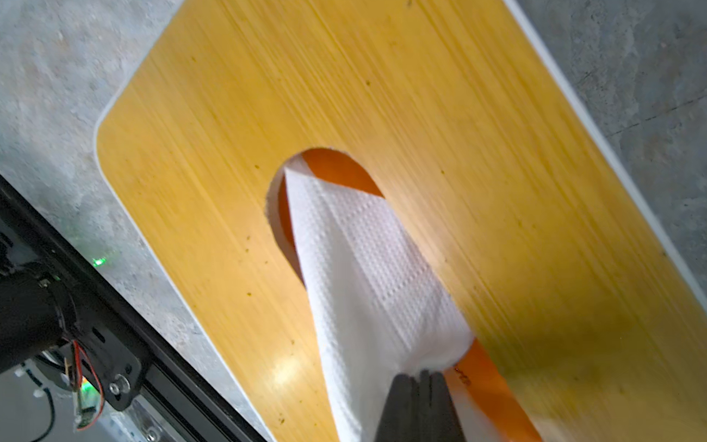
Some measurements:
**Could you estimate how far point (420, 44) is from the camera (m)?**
0.074

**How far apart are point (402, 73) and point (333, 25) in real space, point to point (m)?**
0.019

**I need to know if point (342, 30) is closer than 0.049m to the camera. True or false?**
false

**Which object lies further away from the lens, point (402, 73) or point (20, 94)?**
point (20, 94)

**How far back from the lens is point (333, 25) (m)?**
0.082

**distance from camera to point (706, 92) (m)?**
0.117

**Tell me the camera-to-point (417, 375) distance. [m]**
0.095

